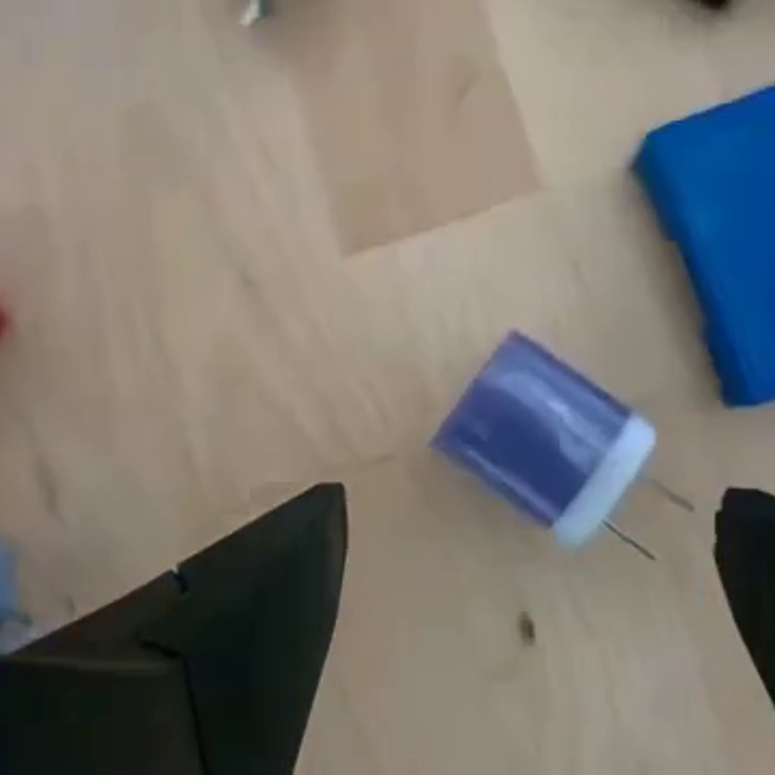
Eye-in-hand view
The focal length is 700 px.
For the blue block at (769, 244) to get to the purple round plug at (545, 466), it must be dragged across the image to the left.
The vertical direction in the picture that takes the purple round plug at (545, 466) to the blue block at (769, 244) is up.
